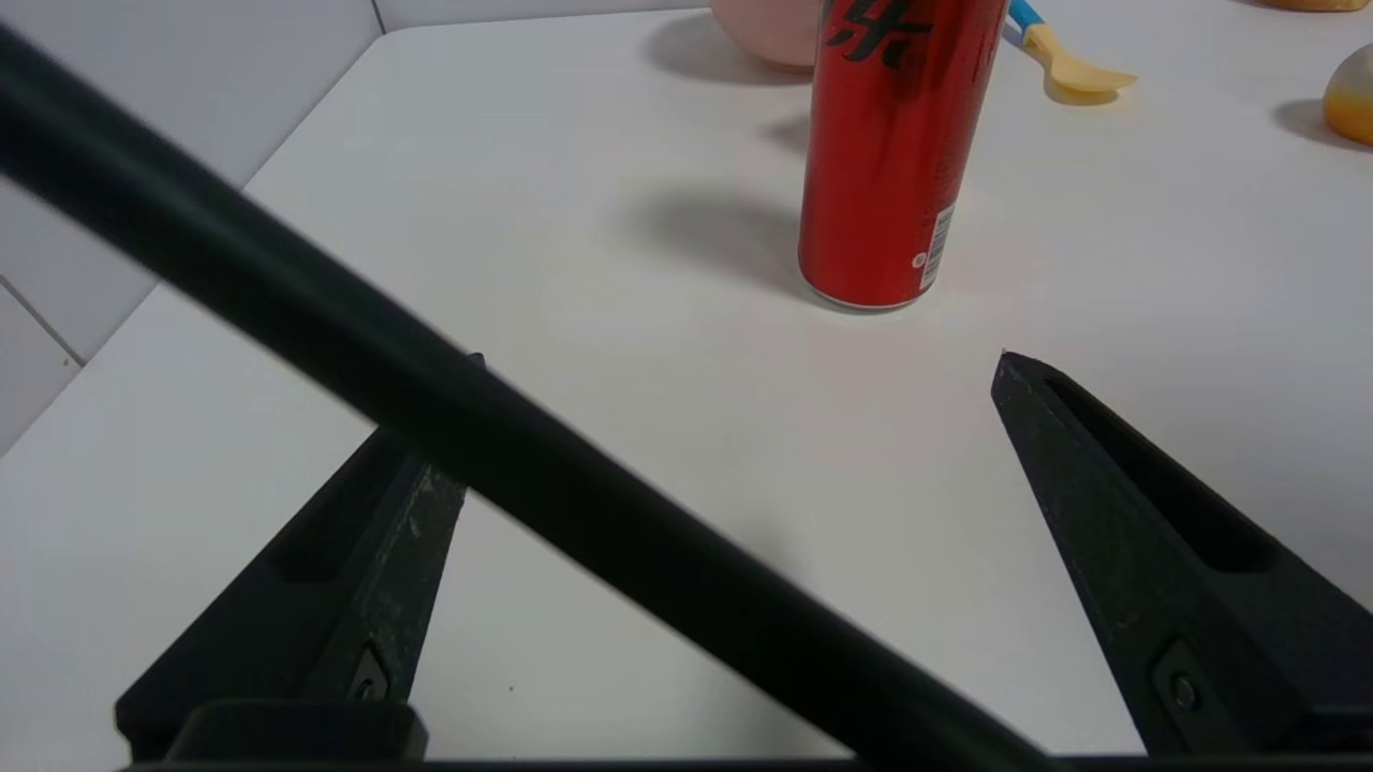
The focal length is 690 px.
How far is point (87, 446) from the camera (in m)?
0.25
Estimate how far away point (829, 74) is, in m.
0.22
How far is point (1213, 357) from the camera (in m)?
0.24
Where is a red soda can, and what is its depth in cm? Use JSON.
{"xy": [908, 49], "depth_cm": 20.5}
